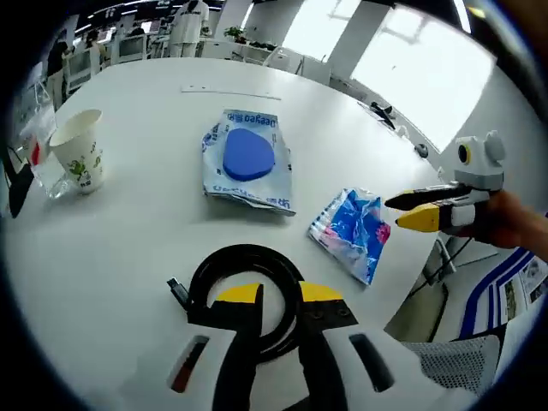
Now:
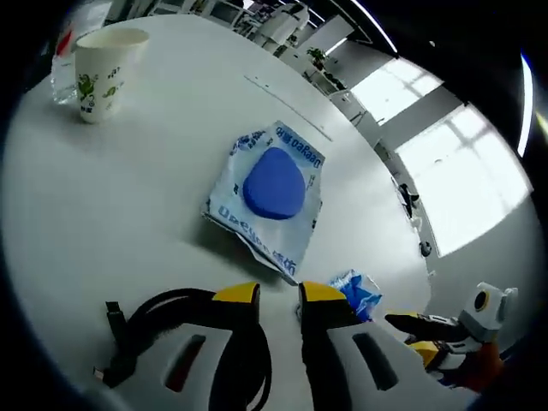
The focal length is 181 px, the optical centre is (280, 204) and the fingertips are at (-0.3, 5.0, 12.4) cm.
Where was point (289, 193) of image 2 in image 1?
[260, 155]
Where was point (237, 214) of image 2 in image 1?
[227, 185]
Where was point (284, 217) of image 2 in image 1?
[264, 173]
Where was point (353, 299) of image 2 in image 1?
[354, 210]
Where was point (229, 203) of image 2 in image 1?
[218, 182]
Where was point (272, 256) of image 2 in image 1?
[266, 201]
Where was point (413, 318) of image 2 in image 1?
[409, 194]
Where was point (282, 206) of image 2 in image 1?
[259, 166]
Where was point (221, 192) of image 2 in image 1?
[208, 178]
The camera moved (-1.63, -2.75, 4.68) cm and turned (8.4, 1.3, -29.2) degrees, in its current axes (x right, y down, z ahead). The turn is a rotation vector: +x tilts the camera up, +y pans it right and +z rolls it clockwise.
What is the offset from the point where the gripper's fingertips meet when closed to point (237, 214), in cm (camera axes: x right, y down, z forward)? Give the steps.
Match in image 1: (227, 185)
Lens distortion: small
Corrected for the turn = (227, 185) rotated by (-8.4, -1.3, 29.2) degrees = (233, 186)
Disparity in y = 186 - 214 = -28 px
Pixels from centre = 186 - 204 = -18 px
Depth = (focal length * move down - pixels from centre * move ahead) / disparity = (181 * (-2.75) - (-18) * 4.68) / (-28) = (-497.75 - (-84.24)) / (-28) = -413.51 / (-28) = 14.8 cm
Right of the camera = (x - centre x) * depth / focal length = (237 - 280) * 14.8 / 181 = -3.5 cm
Down from the camera = (y - centre y) * depth / focal length = (214 - 204) * 14.8 / 181 = 0.8 cm
From the fingertips = (right, down, depth) - fingertips = (-3.5, 0.8, 14.8) - (-0.3, 5.0, 12.4) = (-3.2, -4.2, 2.4) cm
Would the fingertips close on that exact spot? no
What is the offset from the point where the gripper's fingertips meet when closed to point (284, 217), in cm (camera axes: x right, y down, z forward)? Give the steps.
Match in image 1: (264, 173)
Lens distortion: small
Corrected for the turn = (264, 173) rotated by (-8.4, -1.3, 29.2) degrees = (271, 194)
Disparity in y = 194 - 217 = -23 px
Pixels from centre = 194 - 204 = -10 px
Depth = (focal length * move down - pixels from centre * move ahead) / disparity = (181 * (-2.75) - (-10) * 4.68) / (-23) = (-497.75 - (-46.8)) / (-23) = -450.95 / (-23) = 19.6 cm
Right of the camera = (x - centre x) * depth / focal length = (284 - 280) * 19.6 / 181 = 0.4 cm
Down from the camera = (y - centre y) * depth / focal length = (217 - 204) * 19.6 / 181 = 1.4 cm
From the fingertips = (right, down, depth) - fingertips = (0.4, 1.4, 19.6) - (-0.3, 5.0, 12.4) = (0.7, -3.6, 7.2) cm
Would the fingertips close on that exact spot? no
